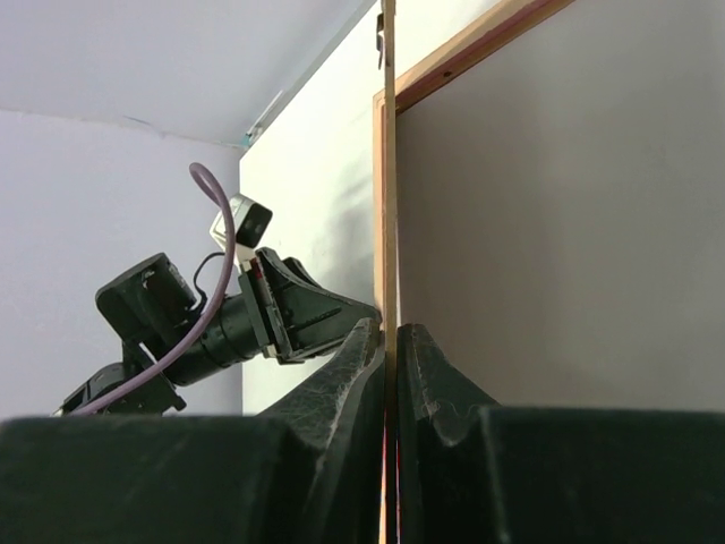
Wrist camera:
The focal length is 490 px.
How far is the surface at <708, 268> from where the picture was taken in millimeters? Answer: approximately 211 mm
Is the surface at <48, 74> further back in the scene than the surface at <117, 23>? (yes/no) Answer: yes
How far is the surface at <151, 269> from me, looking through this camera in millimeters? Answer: approximately 436 mm
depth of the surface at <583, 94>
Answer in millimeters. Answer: approximately 272 mm
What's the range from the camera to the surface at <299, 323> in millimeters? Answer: approximately 436 mm
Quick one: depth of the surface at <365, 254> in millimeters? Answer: approximately 493 mm
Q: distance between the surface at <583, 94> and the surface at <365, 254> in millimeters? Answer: approximately 266 mm
